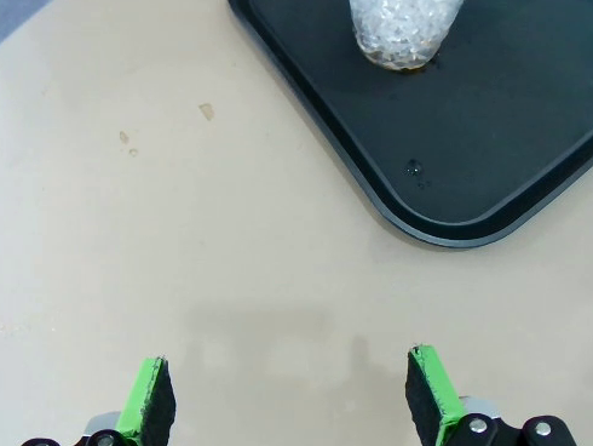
what depth is the point at (487, 377) at
[centimeters]
22.8 cm.
quick q: the tray at (556, 114) under 34 cm from the cam? Reply YES or NO.
YES.
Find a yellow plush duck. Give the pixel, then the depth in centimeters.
I'd need a view that shows the yellow plush duck, and this one doesn't.
